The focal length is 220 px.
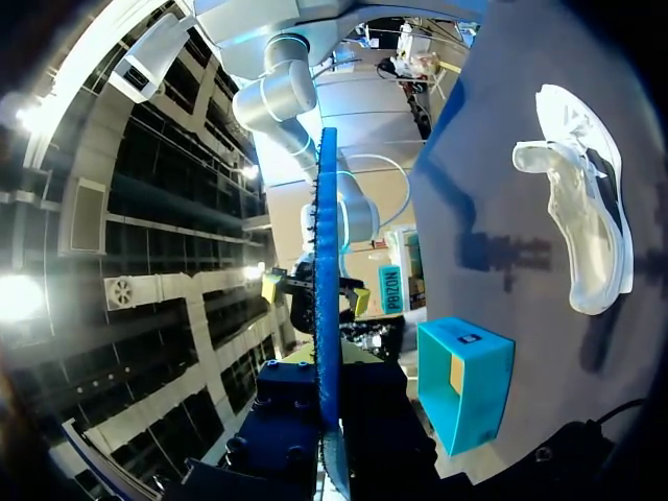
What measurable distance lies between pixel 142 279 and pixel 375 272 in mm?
4045

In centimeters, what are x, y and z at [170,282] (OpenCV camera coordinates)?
(-334.6, 55.0, 366.9)

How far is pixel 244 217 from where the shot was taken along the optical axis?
6.320m

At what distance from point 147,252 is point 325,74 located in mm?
4323

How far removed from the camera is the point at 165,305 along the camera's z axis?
11.350ft

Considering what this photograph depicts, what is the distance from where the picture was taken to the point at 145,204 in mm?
3122

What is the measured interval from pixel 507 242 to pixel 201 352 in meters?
5.539

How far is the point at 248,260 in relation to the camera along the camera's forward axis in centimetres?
656.8

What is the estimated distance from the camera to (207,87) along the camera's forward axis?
13.716ft

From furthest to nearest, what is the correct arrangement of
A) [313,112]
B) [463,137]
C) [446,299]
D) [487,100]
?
[313,112]
[446,299]
[463,137]
[487,100]

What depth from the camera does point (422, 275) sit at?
1.860 meters

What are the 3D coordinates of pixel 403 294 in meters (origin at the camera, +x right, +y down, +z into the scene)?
(0.596, 0.326, 1.759)

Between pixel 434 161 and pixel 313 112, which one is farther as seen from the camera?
pixel 313 112

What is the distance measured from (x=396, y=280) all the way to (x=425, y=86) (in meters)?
2.141

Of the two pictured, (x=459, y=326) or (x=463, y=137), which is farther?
(x=459, y=326)

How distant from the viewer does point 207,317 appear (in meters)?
4.561

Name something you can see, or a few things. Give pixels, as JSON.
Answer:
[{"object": "shoe", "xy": [585, 199]}, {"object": "insole", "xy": [329, 293]}]

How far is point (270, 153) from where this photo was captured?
75.41 inches
